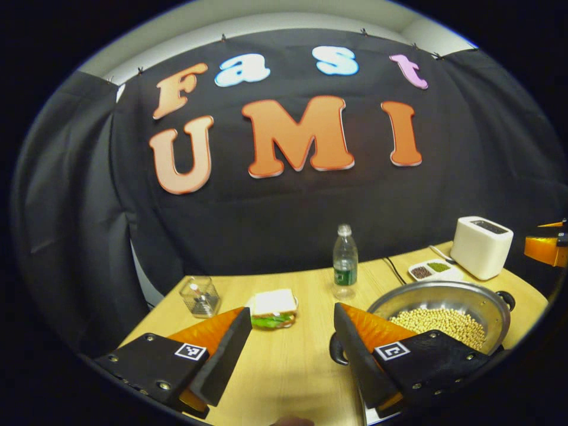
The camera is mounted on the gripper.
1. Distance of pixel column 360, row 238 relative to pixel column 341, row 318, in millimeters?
616 millimeters
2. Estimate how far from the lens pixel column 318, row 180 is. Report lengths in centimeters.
64.1 centimeters
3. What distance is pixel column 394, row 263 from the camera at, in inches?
20.4 inches
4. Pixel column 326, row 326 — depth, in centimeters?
34.1 centimeters
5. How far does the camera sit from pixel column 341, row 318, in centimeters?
11.6 centimeters
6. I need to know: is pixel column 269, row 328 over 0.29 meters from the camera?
yes
